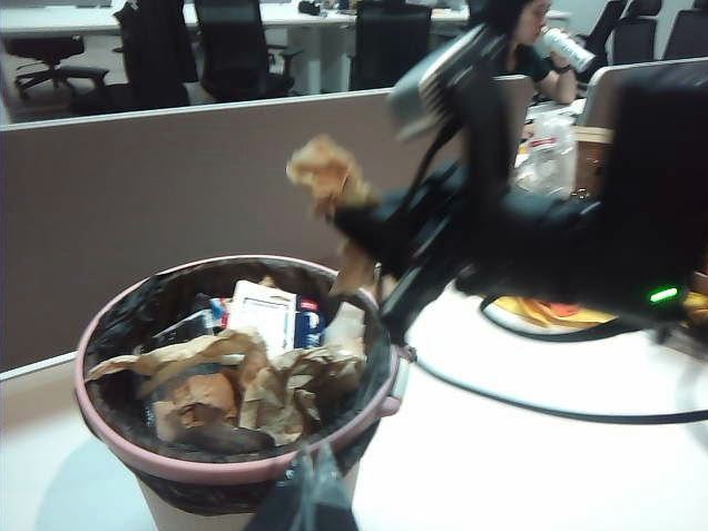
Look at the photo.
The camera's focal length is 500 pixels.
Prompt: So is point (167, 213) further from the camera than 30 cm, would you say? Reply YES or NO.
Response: YES.

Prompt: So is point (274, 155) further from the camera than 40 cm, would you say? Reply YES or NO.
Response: YES.

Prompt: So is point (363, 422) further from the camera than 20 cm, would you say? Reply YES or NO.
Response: YES.

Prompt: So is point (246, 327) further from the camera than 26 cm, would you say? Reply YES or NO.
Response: YES.

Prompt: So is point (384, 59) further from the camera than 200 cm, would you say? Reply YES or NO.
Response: YES.

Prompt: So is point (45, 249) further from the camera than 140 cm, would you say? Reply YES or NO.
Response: NO.

